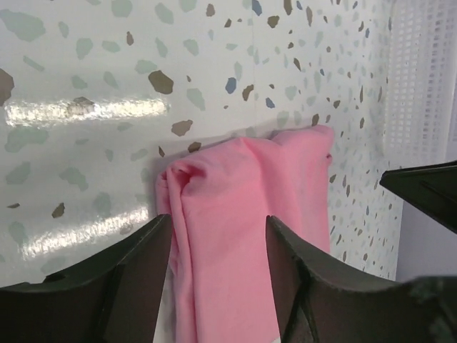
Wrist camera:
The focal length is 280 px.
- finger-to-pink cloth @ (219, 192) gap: 0.089 meters
